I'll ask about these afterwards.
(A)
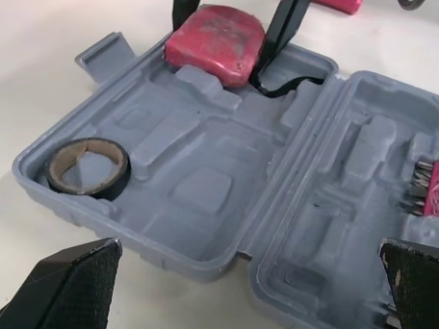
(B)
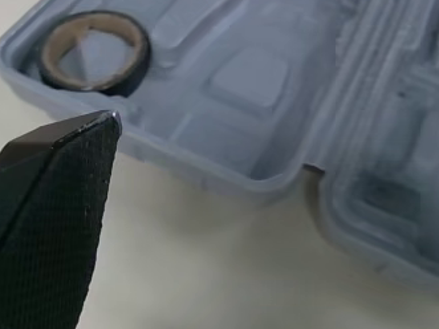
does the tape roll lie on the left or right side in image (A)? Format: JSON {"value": "left"}
